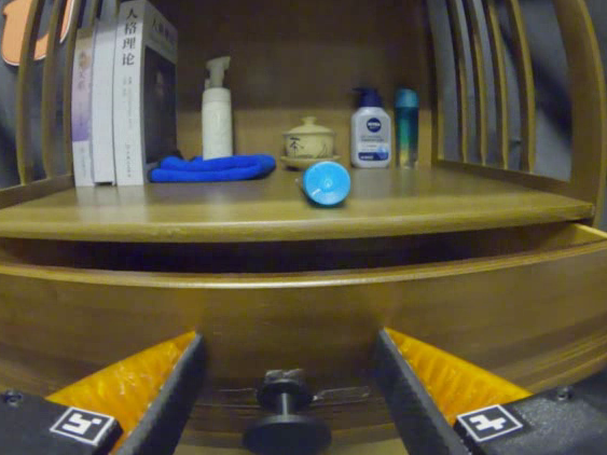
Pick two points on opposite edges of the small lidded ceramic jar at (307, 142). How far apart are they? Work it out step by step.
Real size ≈ 7.7 cm
Edges: (282, 151), (334, 133)
Size in the image = √((334 - 282)² + (151 - 133)²) = 55 px
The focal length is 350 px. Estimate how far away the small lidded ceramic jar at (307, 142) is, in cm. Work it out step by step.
Distance from the camera = focal length × real size / size in the image = 350 × 7.7 / 55 = 49.0 cm
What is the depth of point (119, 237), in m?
0.196
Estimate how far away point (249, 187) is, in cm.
34.6
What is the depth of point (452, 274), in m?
0.139
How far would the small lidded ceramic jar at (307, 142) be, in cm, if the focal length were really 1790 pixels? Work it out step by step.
Distance from the camera = focal length × real size / size in the image = 1790 × 7.7 / 55 = 250.6 cm
